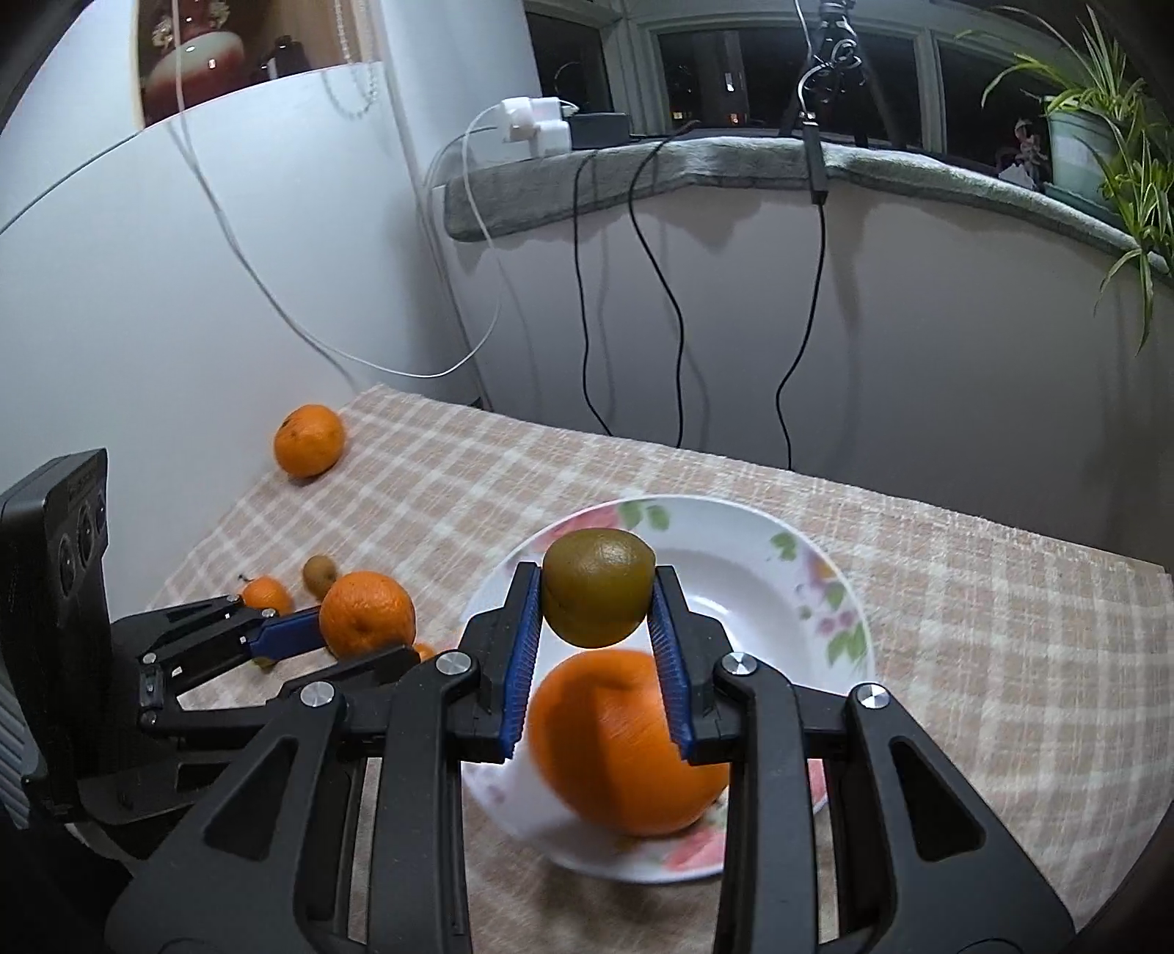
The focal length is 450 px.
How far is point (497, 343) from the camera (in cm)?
57.6
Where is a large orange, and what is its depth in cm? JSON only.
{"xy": [632, 749], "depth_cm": 11.0}
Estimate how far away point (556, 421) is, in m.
0.617
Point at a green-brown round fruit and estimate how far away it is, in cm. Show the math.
Position in the image: (599, 587)
Opposite edges: (540, 584), (652, 592)
Apparent span = sqrt((652 - 540)^2 + (592 - 584)^2) = 112 px
Actual span: about 2.8 cm
Distance = focal length * actual span / apparent span = 450 * 2.8 / 112 = 11.2 cm
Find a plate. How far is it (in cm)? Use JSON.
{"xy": [764, 580], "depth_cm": 19.2}
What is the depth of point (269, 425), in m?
0.380
